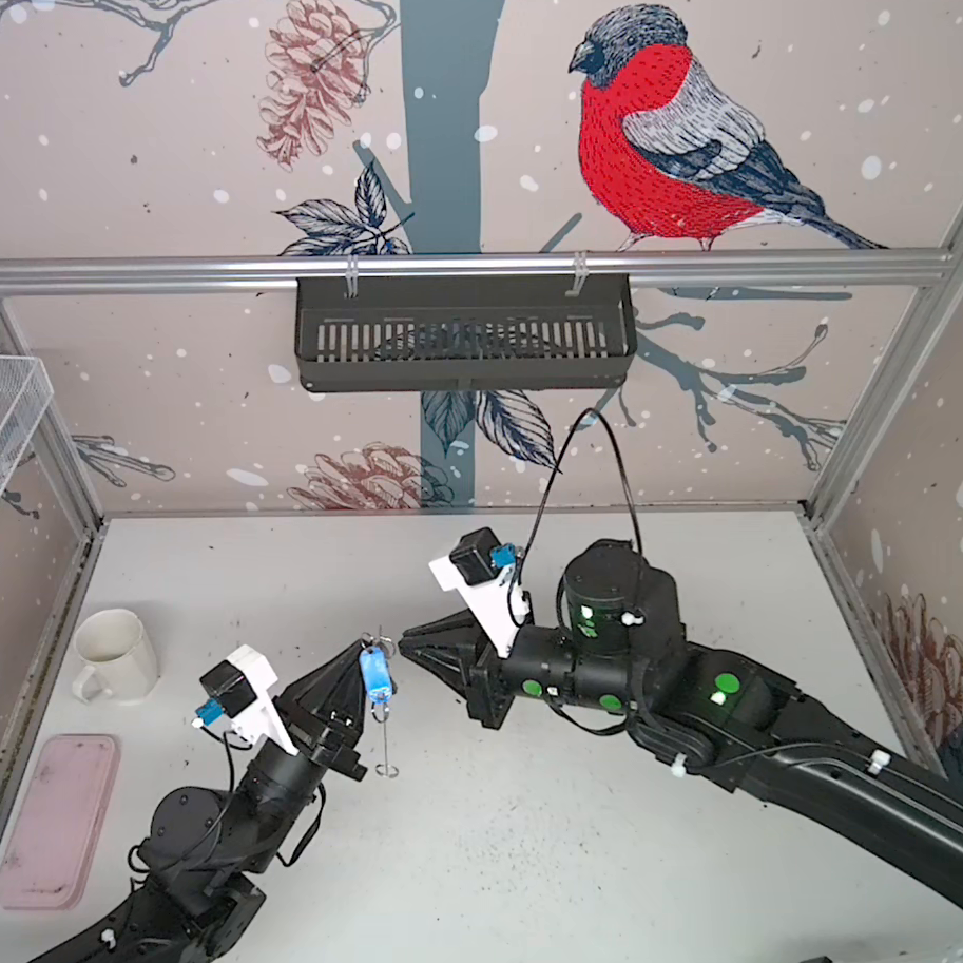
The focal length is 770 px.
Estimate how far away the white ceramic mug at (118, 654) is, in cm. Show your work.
Real size ≈ 12.2 cm
Endpoints: (118, 607), (118, 700)
Size in pixels = 700 − 607 = 93 px
Depth = focal length × real size ÷ size in pixels = 770 × 12.2 ÷ 93 = 101.0 cm
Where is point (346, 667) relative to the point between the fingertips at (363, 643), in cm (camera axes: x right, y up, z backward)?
-1.3, -1.8, 1.6
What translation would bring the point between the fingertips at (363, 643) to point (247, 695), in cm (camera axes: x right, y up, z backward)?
-8.2, -3.2, 8.3
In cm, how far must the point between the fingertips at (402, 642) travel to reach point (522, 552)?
15.3
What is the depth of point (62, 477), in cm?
121.6
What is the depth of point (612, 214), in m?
0.94
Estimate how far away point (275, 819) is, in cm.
62.0
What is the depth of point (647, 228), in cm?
95.2
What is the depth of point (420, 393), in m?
1.14
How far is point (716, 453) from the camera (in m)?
1.21
